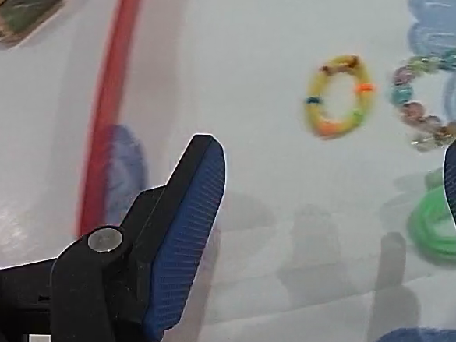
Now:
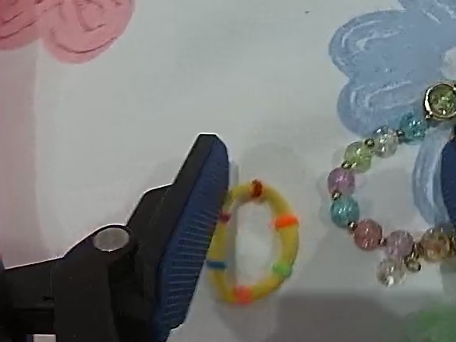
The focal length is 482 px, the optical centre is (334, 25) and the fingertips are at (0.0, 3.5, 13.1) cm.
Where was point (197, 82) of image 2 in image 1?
out of view
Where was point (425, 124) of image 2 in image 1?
out of view
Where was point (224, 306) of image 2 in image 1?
[313, 133]
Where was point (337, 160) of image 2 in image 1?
[402, 63]
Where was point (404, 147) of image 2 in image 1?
[442, 71]
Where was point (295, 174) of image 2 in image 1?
[376, 62]
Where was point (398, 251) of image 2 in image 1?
[431, 128]
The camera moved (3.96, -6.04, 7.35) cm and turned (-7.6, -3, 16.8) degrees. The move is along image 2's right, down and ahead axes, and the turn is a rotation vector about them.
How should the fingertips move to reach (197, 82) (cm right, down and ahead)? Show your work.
Match in image 1: out of view, so can't triangulate
Depth by eye ≈ 14.4 cm
Right of the camera = (x − centre x) × depth / focal length = (197 − 334) × 14.4 / 482 = -4.1 cm
Down from the camera = (y − centre y) × depth / focal length = (82 − 25) × 14.4 / 482 = 1.7 cm
Offset = (right, down, depth) − fingertips = (-4.1, 1.7, 14.4) − (0.0, 3.5, 13.1) = (-4.1, -1.8, 1.3) cm
Between the fingers? no
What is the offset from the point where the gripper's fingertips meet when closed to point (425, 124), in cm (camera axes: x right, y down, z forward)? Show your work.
Match in image 1: out of view, so can't triangulate
Depth by eye ≈ 14.1 cm
Right of the camera ≈ 2.8 cm
Down from the camera ≈ 3.0 cm
Offset = (right, down, depth) − fingertips = (2.8, 3.0, 14.1) − (0.0, 3.5, 13.1) = (2.8, -0.5, 1.0) cm
Between the fingers? maybe
